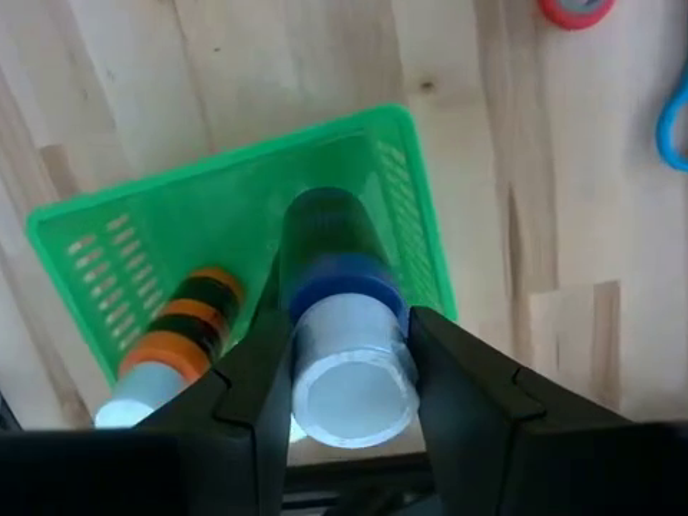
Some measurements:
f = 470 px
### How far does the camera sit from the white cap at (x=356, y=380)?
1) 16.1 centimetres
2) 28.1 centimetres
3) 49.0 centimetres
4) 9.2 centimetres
4) 9.2 centimetres

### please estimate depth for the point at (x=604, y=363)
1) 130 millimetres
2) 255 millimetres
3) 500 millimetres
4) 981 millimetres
2) 255 millimetres

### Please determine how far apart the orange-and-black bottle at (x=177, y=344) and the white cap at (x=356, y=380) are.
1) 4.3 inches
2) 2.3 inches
1) 4.3 inches

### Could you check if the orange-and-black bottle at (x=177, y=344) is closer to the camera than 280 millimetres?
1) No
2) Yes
2) Yes

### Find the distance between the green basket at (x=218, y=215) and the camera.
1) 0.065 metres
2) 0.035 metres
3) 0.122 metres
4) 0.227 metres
4) 0.227 metres

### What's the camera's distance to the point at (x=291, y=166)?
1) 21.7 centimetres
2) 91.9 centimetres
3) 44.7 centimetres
1) 21.7 centimetres

